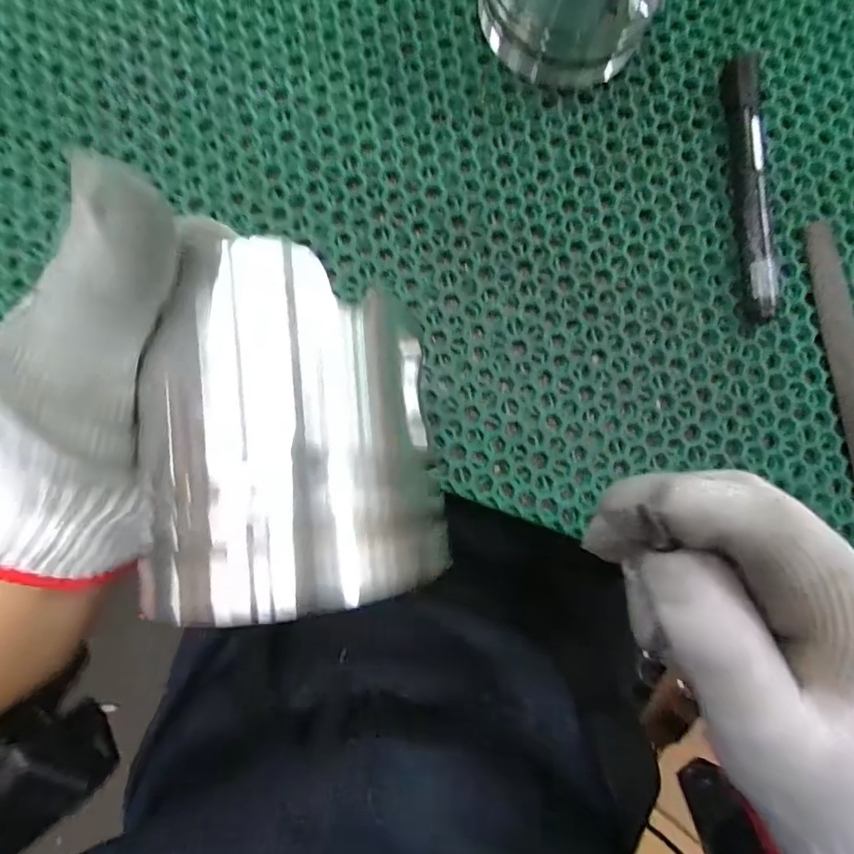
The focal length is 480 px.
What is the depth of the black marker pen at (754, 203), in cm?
25.6
